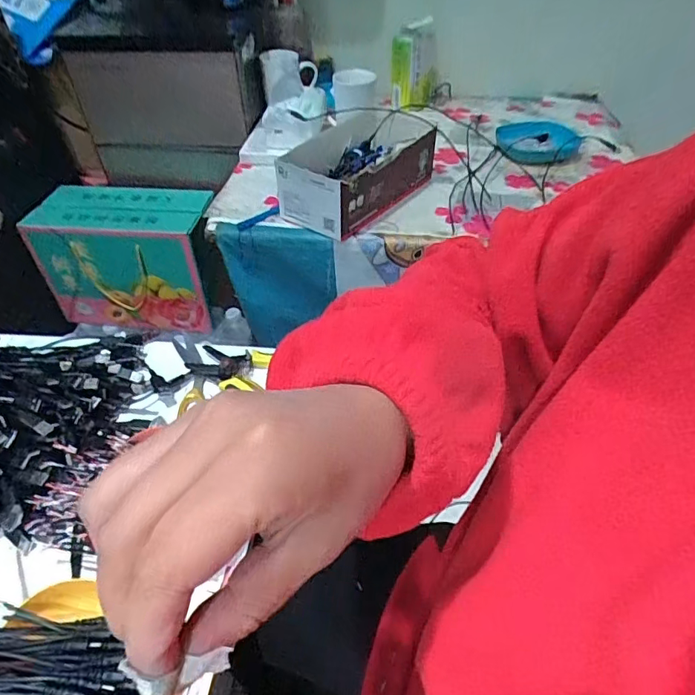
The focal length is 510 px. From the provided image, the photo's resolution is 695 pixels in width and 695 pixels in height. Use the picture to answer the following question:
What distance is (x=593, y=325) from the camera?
259 millimetres

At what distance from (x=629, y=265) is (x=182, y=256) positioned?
80.9 cm

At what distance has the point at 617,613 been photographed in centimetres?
20.1

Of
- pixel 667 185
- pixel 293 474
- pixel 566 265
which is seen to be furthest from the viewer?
pixel 566 265

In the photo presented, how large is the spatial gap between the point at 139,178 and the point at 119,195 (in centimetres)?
9.5

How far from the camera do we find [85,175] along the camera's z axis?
106.5 cm

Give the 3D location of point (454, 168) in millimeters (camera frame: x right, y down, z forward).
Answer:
(187, -312, 897)

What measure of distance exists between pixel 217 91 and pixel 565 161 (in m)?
0.614

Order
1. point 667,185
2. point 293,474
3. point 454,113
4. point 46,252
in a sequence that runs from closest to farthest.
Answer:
point 293,474, point 667,185, point 46,252, point 454,113

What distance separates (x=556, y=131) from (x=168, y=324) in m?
0.854

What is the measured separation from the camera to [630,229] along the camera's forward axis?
0.790 ft

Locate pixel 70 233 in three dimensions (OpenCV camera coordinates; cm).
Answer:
(-49.0, -20.2, 91.0)

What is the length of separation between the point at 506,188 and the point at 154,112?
0.619 metres

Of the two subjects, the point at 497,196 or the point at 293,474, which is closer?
the point at 293,474

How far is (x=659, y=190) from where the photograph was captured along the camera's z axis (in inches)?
9.44

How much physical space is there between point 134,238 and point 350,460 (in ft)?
2.788

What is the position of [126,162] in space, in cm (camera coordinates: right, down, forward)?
(-43.7, -36.5, 101.5)

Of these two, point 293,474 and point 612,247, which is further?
point 612,247

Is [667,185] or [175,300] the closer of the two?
[667,185]

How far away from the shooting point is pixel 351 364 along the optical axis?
229 mm

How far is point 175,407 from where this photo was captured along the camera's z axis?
22.33 inches

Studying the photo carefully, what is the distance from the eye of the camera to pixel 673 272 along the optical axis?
8.82 inches

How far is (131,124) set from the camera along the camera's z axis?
0.931 m
